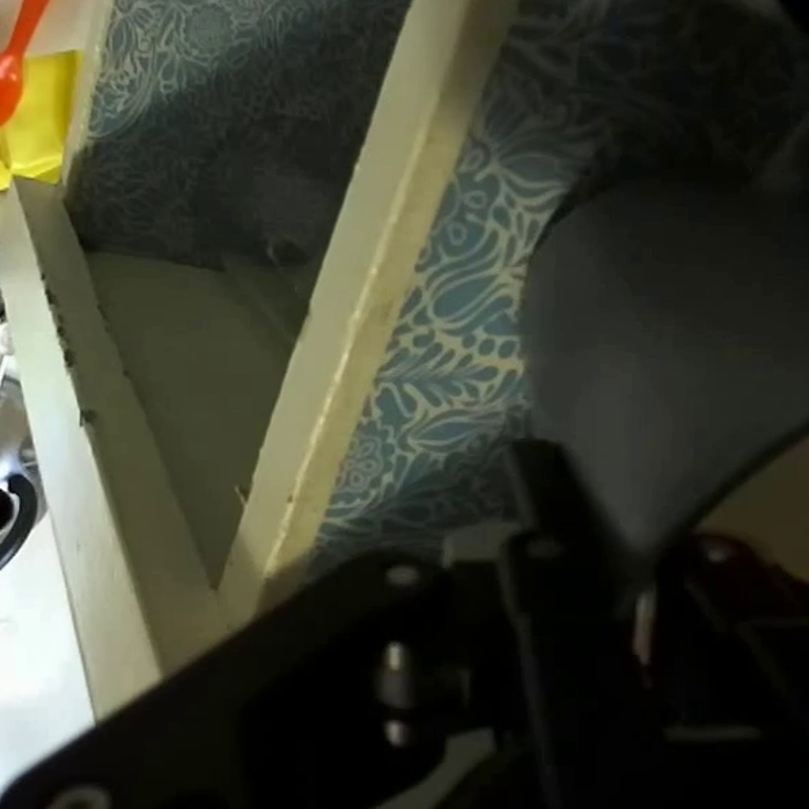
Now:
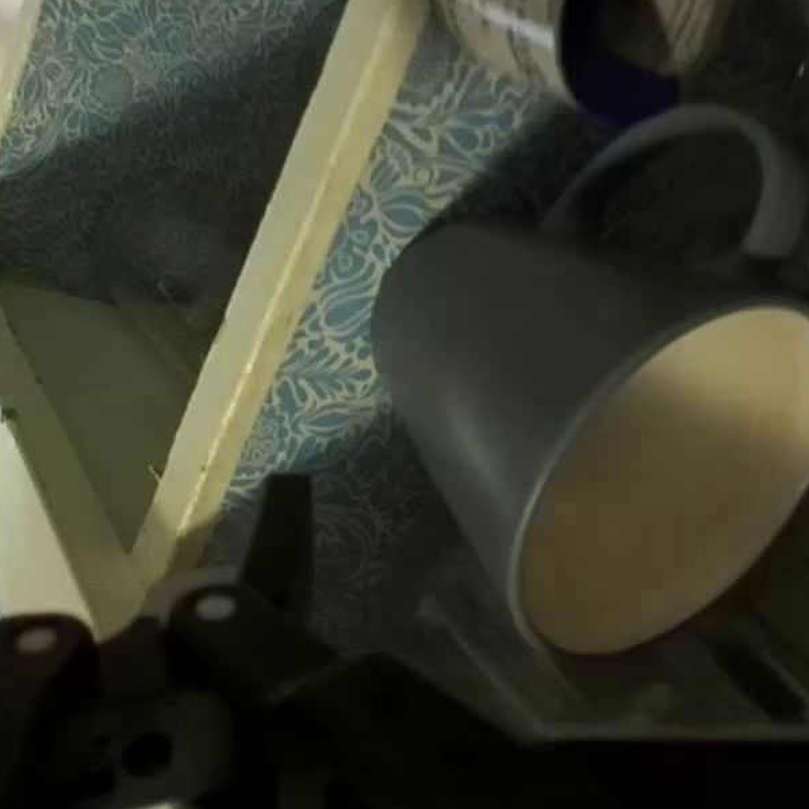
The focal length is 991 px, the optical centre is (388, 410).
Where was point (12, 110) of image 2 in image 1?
[102, 64]
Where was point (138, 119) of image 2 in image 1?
[239, 64]
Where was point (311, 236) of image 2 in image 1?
[410, 203]
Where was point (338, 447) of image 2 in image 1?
[460, 462]
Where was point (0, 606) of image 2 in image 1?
[82, 642]
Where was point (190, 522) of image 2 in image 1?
[278, 561]
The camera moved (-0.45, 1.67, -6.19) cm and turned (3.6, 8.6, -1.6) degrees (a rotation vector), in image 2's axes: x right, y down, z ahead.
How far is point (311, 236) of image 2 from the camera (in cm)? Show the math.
Match in image 1: (410, 203)
Lens distortion: small
With the camera's turn undone = (410, 203) rotated by (-3.6, -8.6, 1.6) degrees = (266, 265)
Parallax in x = 266 - 311 = -45 px
Pixels from centre = 266 - 388 = -122 px
Depth = (focal length * move right - pixels from centre * move ahead) / parallax = (991 * (-0.45) - (-122) * (-6.19)) / (-45) = (-445.95 - 755.18) / (-45) = -1201.13 / (-45) = 26.7 cm
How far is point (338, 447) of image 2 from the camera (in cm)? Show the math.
Match in image 1: (460, 462)
Lens distortion: small
With the camera's turn undone = (460, 462) rotated by (-3.6, -8.6, 1.6) degrees = (309, 525)
Parallax in y = 525 - 447 = 78 px
Pixels from centre = 525 - 410 = 115 px
Depth = (focal length * move down - pixels from centre * move ahead) / parallax = (991 * 1.67 - 115 * (-6.19)) / 78 = (1654.97 - (-711.85)) / 78 = 2366.82 / 78 = 30.3 cm
